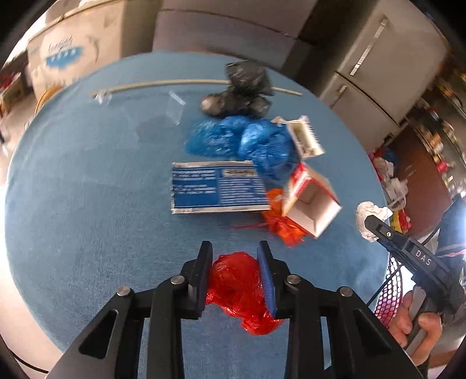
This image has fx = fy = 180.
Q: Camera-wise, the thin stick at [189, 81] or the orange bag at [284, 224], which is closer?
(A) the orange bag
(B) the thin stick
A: (A) the orange bag
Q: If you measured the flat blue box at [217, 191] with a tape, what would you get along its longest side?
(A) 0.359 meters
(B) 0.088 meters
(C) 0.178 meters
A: (B) 0.088 meters
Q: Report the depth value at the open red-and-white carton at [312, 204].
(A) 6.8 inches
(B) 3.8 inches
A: (A) 6.8 inches
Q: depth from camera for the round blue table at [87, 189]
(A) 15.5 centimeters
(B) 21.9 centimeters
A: (A) 15.5 centimeters
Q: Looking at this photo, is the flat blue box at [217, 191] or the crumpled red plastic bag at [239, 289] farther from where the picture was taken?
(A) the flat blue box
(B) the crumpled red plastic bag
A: (A) the flat blue box
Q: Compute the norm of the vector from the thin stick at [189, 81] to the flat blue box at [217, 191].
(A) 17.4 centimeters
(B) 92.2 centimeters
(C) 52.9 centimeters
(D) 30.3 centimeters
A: (D) 30.3 centimeters
